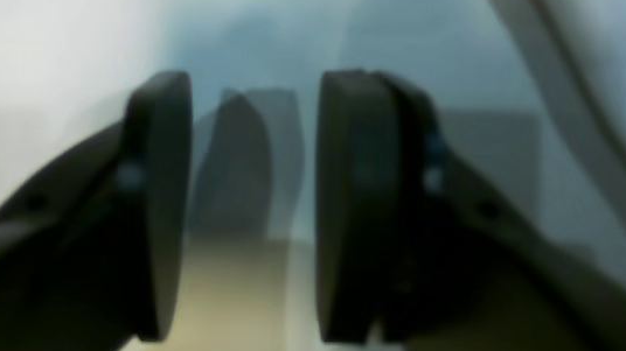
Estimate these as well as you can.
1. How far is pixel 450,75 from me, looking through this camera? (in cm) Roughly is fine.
Somewhere near 15 centimeters.
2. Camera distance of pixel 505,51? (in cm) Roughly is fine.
The depth is 15 centimeters.
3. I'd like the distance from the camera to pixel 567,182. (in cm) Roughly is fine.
The camera is 16 centimeters from pixel 567,182.
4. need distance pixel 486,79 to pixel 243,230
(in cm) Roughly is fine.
About 7 centimeters, straight-line.
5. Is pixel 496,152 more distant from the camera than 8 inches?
no
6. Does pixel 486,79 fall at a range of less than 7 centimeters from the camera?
no
